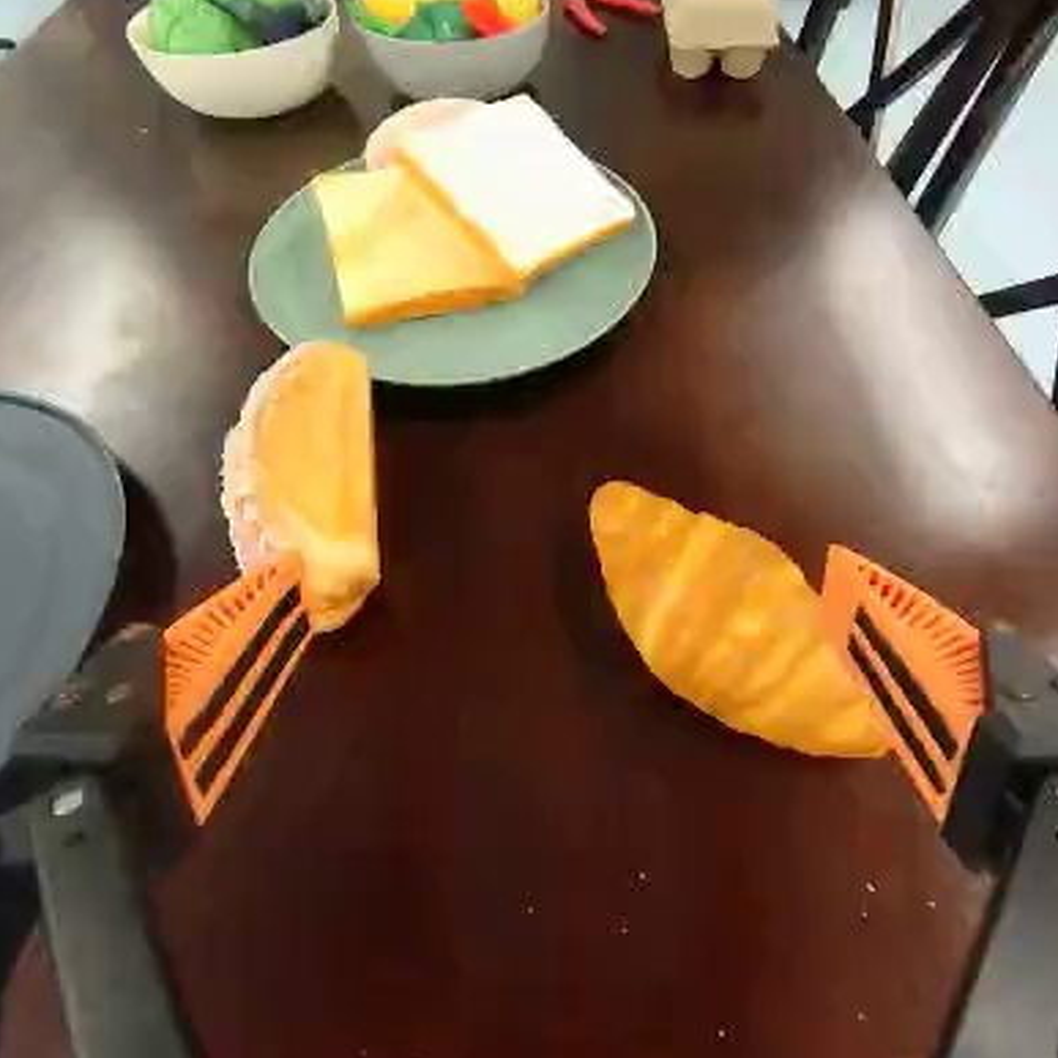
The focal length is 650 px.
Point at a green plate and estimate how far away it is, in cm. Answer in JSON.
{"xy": [490, 345], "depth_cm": 37.5}
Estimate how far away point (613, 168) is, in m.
0.499
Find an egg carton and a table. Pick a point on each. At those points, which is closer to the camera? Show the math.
Egg carton: pixel (720, 6), depth ≈ 53.7 cm
Table: pixel (570, 958), depth ≈ 20.9 cm
Comparison: 20.9 < 53.7
Closer to the camera: table
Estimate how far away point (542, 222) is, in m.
0.388
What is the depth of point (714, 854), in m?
0.226
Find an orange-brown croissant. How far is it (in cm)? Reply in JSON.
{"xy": [731, 624], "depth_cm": 23.3}
